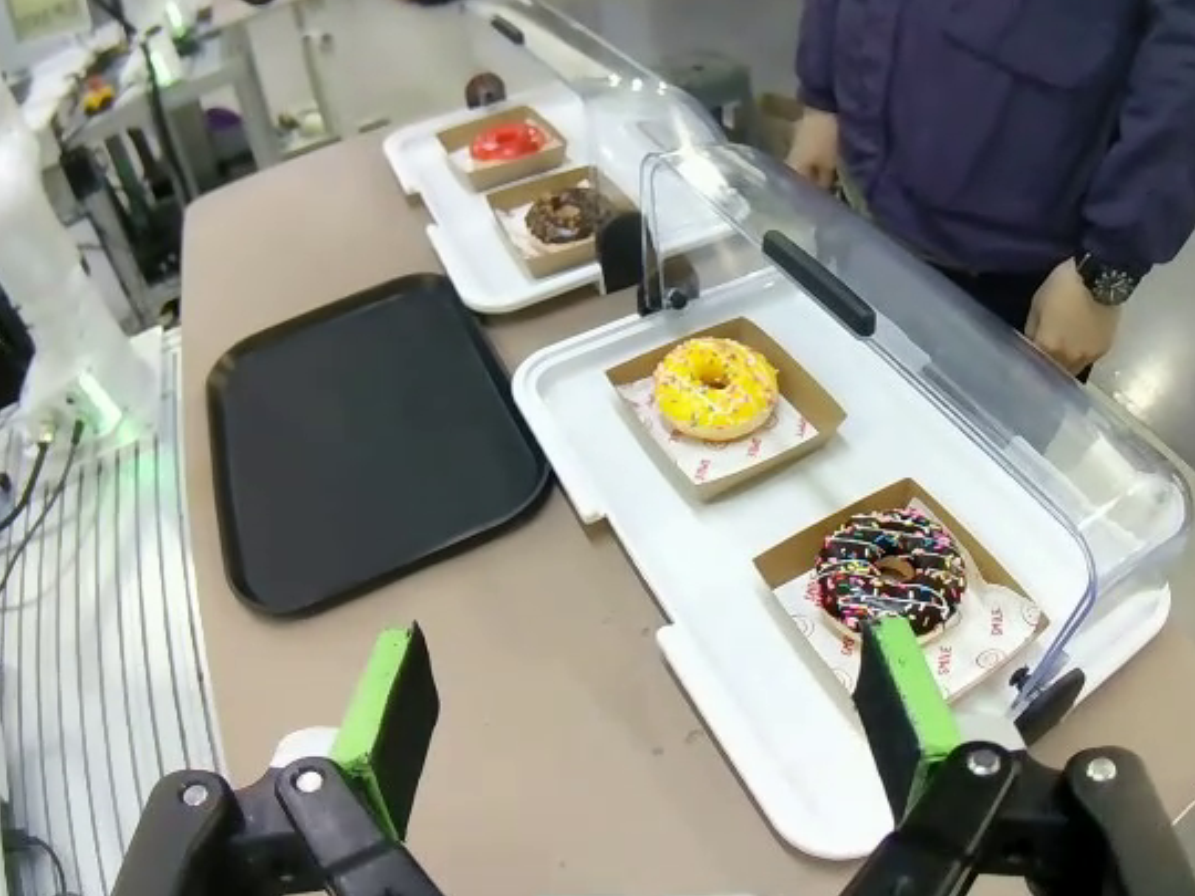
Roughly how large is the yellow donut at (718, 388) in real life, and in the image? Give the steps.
Real span ≈ 9.0 cm
Edges: (656, 389), (777, 389)
Span in the image = 777 − 656 = 121 px
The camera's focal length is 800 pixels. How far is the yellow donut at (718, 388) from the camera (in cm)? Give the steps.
Depth = focal length × real span ÷ span in the image = 800 × 9.0 ÷ 121 = 59.5 cm
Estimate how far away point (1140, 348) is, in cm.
184.2
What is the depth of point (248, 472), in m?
0.590
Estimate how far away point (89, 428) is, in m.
0.777
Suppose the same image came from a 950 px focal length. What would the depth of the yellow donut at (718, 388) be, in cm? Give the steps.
Depth = focal length × real span ÷ span in the image = 950 × 9.0 ÷ 121 = 70.7 cm
